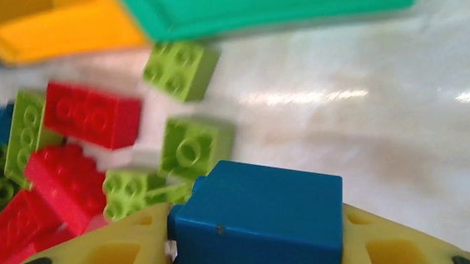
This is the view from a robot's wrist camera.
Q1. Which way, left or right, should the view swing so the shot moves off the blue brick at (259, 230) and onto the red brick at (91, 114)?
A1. left

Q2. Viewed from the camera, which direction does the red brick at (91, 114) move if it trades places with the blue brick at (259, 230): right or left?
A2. right

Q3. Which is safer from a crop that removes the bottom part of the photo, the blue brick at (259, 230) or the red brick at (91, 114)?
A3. the red brick

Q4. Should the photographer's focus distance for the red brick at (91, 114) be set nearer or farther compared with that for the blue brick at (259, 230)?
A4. farther

